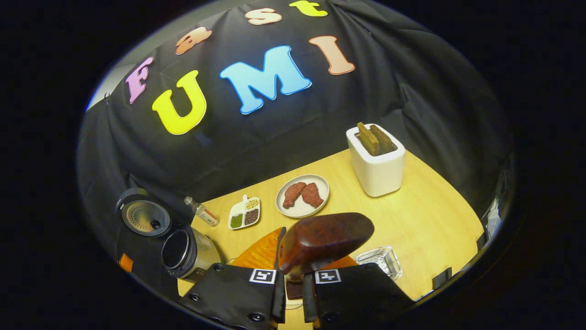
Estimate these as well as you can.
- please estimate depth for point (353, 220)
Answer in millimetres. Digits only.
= 63
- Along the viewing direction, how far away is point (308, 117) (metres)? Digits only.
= 0.665
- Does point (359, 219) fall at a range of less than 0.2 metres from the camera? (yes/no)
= Yes.
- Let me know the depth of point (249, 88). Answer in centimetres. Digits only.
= 54.5
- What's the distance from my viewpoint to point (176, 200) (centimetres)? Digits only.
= 74.3
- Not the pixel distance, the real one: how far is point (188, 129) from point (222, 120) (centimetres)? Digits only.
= 19.4
